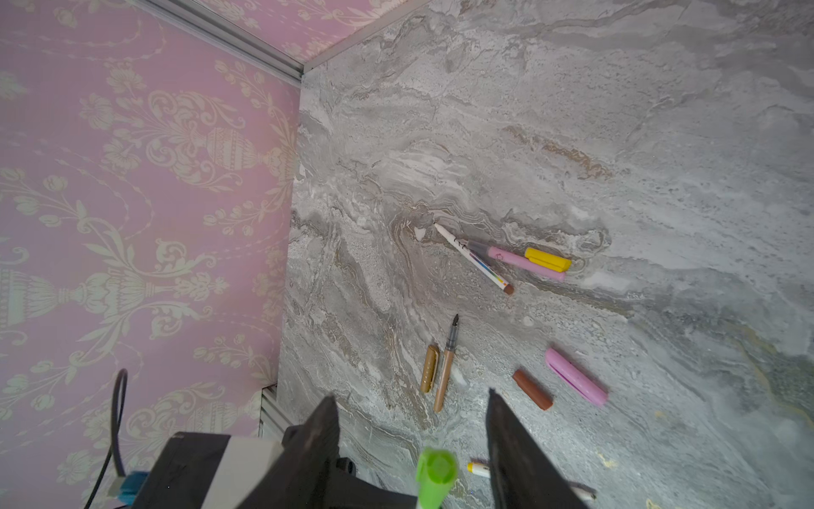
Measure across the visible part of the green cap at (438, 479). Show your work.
Actual size ≈ 1.5 cm
Endpoints: (415, 477), (455, 481)
Size in the image = √((455 - 415)² + (481 - 477)²) = 40 px
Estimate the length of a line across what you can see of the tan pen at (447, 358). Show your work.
Actual size ≈ 12.4 cm
Endpoints: (437, 413), (456, 314)
Size in the image = √((456 - 437)² + (413 - 314)²) = 101 px
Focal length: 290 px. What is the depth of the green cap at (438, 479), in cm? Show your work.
Depth = focal length · actual size / size in the image = 290 · 1.5 / 40 = 10.9 cm
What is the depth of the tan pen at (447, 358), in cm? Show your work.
Depth = focal length · actual size / size in the image = 290 · 12.4 / 101 = 35.6 cm
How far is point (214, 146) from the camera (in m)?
0.589
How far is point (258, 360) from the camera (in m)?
0.695
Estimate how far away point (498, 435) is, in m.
0.079
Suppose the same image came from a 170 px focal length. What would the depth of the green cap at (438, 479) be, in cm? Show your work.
Depth = focal length · actual size / size in the image = 170 · 1.5 / 40 = 6.4 cm
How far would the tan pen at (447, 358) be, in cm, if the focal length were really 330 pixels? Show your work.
Depth = focal length · actual size / size in the image = 330 · 12.4 / 101 = 40.5 cm
